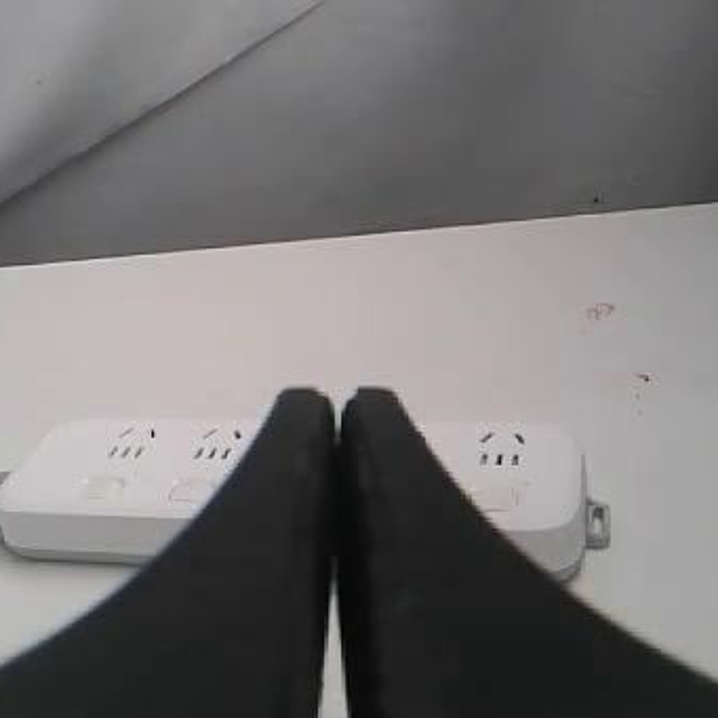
Along the gripper's pointing direction, the power strip at <104, 491> lies ahead of the fingertips by 273 millimetres.
The side of the gripper that the power strip at <104, 491> is on is the left.
